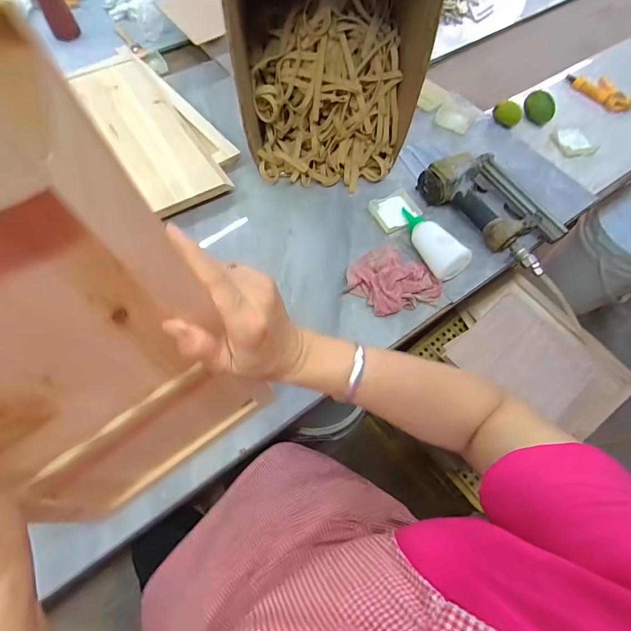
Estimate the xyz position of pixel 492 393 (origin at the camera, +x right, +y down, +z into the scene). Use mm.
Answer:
(161, 71, 316)

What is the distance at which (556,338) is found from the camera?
0.555m

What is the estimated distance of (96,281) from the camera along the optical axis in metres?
0.190

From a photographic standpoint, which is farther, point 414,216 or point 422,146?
point 422,146

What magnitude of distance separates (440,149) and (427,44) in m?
0.247

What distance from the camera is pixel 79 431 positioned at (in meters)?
0.275

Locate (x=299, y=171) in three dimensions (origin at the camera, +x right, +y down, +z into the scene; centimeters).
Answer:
(-2.8, -26.7, 66.0)

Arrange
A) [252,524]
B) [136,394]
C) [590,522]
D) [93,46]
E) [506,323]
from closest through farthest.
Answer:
1. [590,522]
2. [136,394]
3. [252,524]
4. [506,323]
5. [93,46]

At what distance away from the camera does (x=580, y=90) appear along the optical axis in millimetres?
786

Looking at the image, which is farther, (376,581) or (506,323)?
(506,323)

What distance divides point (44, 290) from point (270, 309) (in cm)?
13.7

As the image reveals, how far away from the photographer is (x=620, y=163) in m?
0.702

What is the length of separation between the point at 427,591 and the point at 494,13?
129.0 cm

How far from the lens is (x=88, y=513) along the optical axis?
39.1 centimetres

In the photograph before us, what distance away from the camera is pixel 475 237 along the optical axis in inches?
24.14

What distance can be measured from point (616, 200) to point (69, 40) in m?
1.575

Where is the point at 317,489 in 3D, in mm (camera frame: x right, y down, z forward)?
(3, 260, 525)

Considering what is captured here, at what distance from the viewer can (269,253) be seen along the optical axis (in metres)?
0.605

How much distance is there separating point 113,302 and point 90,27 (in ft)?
3.471

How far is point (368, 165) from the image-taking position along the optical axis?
68.2cm

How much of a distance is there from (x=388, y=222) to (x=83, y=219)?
21.18 inches

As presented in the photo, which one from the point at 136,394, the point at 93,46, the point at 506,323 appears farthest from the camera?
the point at 93,46

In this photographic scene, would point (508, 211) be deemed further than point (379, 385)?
Yes
